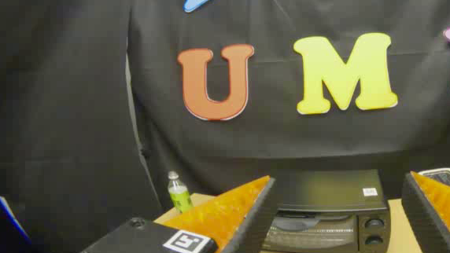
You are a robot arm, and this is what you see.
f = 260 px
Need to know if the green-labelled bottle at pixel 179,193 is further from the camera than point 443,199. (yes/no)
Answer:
Yes.
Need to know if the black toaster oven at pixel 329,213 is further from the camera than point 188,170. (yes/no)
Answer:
No.
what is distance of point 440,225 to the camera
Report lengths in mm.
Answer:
69 mm.
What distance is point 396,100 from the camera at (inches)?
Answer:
27.7 in.
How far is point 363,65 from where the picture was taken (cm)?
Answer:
75.2 cm.
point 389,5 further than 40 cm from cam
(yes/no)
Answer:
Yes.
